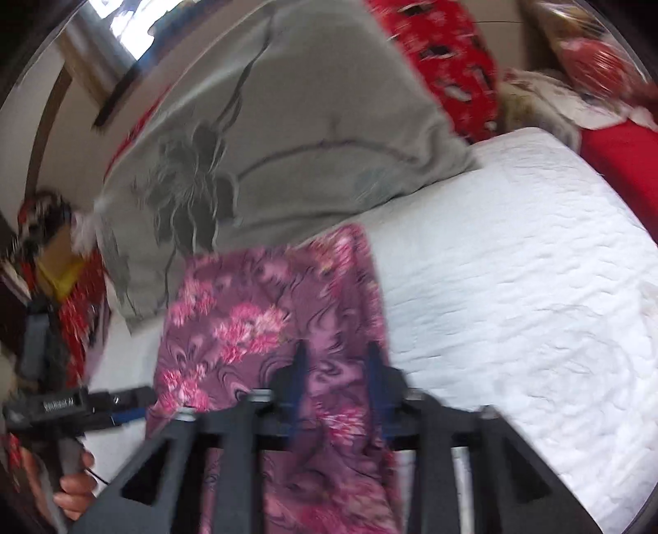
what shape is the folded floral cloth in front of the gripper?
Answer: roughly rectangular
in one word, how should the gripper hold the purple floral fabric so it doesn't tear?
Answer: gently
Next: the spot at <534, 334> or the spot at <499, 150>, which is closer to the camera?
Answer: spot at <534, 334>
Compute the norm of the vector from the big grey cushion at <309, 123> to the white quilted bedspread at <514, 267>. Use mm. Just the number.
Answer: 206
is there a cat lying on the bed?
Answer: no, there's no cat on the bed.
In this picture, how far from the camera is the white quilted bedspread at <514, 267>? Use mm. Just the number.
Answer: 146
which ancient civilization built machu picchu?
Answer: the inca
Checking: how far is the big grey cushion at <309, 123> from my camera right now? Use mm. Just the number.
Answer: 194
